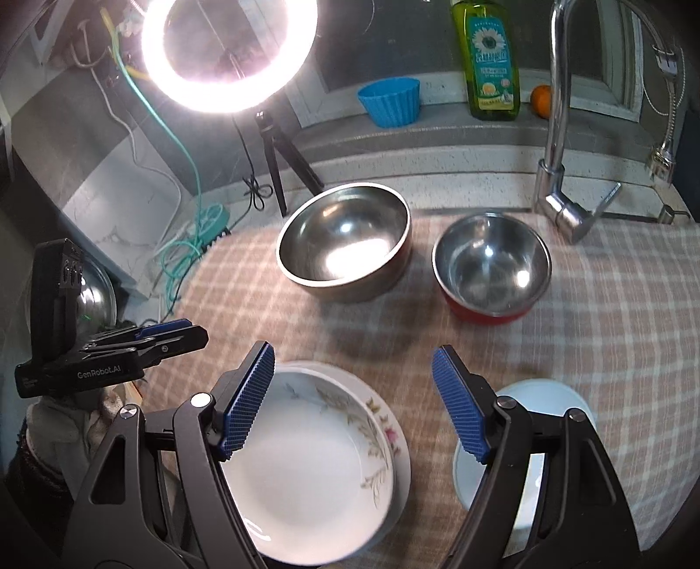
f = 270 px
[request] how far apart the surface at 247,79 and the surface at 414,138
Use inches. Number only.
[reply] 11.0
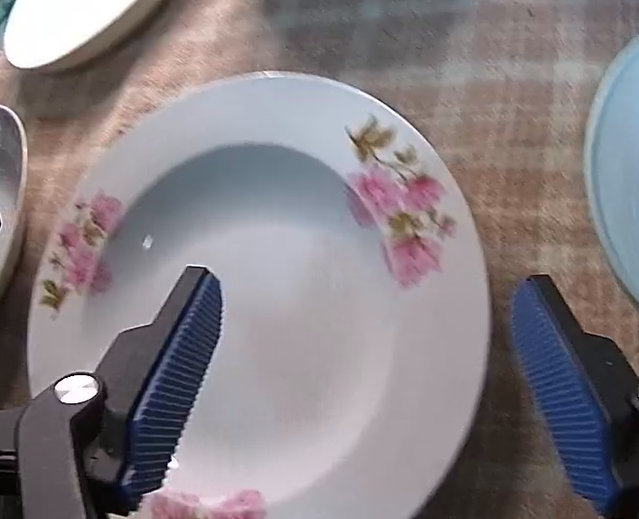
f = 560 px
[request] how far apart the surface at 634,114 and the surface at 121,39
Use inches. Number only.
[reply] 12.1
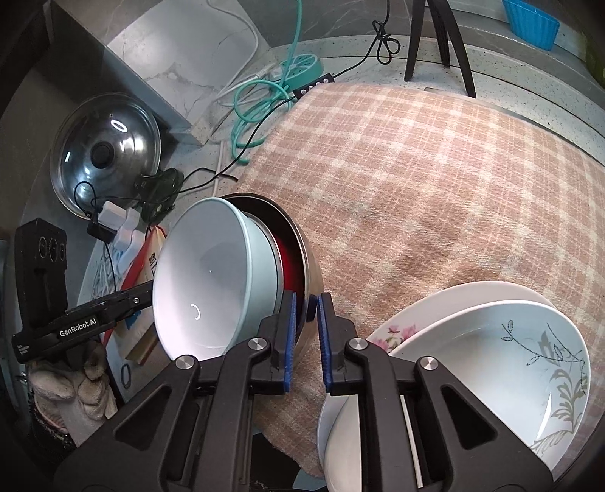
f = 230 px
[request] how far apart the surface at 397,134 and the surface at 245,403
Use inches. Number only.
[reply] 9.9
